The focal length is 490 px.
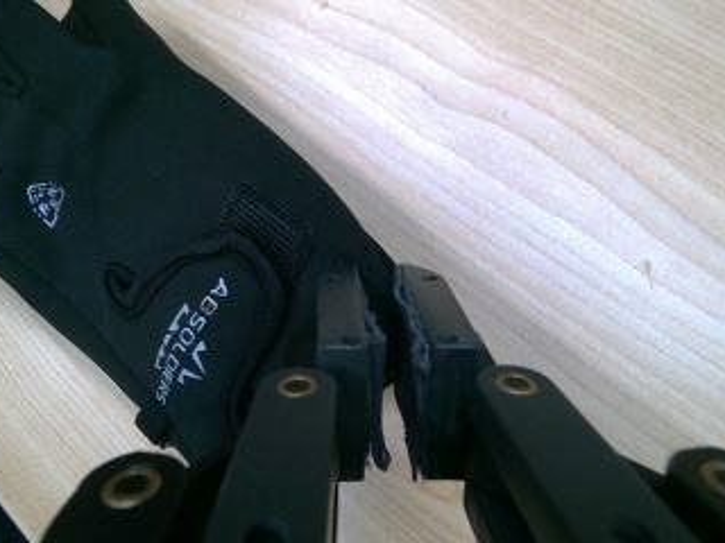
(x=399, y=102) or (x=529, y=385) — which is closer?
(x=529, y=385)

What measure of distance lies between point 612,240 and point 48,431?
22.0 cm

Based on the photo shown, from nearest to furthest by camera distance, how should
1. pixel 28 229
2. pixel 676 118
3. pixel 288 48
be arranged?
pixel 28 229 → pixel 676 118 → pixel 288 48

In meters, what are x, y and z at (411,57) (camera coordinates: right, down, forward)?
(0.020, -0.087, 0.201)

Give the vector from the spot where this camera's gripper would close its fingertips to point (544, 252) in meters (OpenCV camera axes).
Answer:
(0.062, -0.013, 0.068)

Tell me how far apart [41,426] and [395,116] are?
182 millimetres

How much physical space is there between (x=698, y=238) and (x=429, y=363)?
14.9cm

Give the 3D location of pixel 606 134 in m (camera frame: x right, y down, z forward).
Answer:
(0.091, -0.051, 0.188)

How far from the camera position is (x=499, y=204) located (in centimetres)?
18.5

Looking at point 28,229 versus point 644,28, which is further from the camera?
point 644,28

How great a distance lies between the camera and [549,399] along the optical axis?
0.219ft

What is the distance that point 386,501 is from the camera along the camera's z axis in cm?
16.6

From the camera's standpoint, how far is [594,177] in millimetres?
185

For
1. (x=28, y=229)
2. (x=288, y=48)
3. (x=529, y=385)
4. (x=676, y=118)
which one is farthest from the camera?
(x=288, y=48)

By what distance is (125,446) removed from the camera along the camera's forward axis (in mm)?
176

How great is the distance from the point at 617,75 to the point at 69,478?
0.26m

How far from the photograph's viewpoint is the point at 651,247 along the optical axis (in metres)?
0.18

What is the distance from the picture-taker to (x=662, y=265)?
0.579 ft

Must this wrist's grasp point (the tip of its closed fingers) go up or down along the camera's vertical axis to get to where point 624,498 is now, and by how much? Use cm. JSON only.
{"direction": "down", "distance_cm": 1.6}

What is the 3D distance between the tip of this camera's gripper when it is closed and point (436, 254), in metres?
0.08

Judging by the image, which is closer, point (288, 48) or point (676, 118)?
point (676, 118)

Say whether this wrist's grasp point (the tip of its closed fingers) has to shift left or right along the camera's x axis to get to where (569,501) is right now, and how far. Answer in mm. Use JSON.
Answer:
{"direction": "right", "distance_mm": 18}

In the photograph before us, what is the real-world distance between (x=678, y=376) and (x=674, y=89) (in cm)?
10.6

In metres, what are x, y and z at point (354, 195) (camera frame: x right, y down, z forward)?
(-0.003, -0.029, 0.191)

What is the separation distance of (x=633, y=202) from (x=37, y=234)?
21.2 centimetres

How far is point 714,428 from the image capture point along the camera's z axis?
0.17m

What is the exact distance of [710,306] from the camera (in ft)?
0.57
